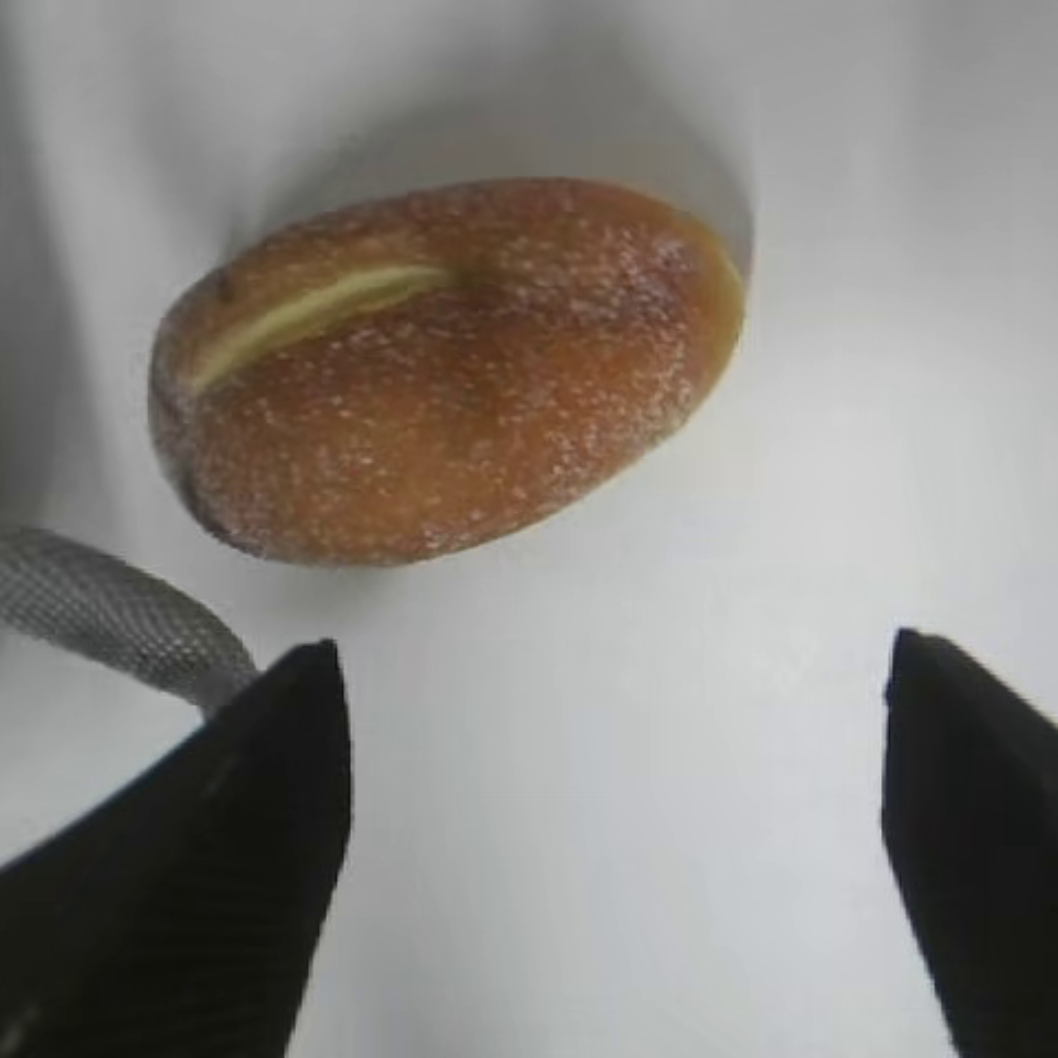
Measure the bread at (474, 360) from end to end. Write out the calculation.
Actual size ≈ 11.1 cm
Endpoints: (156, 440), (742, 294)
Size in the image = √((742 - 156)² + (440 - 294)²) = 604 px
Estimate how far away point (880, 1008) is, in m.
0.264
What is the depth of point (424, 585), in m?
0.255
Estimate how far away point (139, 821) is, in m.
0.082
